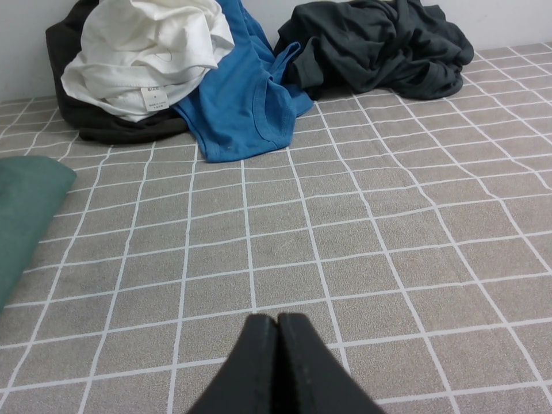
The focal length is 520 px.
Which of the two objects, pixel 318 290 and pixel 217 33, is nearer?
pixel 318 290

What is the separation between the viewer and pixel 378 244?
38.1 centimetres

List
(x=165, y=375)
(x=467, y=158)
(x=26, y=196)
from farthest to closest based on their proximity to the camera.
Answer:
1. (x=467, y=158)
2. (x=26, y=196)
3. (x=165, y=375)

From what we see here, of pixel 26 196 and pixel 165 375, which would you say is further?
pixel 26 196

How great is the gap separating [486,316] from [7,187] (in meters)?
0.36

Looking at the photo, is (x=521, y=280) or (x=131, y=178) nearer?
(x=521, y=280)

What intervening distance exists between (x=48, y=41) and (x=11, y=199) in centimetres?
33.4

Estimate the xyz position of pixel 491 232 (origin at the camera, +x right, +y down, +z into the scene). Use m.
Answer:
(0.155, 0.019, 0.382)

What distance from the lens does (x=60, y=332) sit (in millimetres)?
332

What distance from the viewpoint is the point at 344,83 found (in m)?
0.64

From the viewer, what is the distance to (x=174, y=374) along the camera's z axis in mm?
295

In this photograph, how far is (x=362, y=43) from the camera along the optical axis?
1.982ft

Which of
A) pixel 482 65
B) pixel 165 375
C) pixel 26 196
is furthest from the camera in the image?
pixel 482 65

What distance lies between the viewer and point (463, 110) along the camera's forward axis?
56.7cm

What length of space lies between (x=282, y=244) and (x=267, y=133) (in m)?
0.19

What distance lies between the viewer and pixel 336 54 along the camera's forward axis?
1.971 ft

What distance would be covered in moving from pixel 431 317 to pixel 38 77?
0.64 metres

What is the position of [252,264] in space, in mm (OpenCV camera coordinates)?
(-17, 41, 374)

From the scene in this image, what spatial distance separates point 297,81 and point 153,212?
25.1cm

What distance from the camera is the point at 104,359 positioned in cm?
30.9

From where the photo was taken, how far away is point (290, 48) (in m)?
0.62

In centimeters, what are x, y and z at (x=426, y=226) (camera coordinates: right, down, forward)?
(11.3, 1.5, 39.4)

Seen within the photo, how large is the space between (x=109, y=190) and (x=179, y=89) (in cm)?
15.2
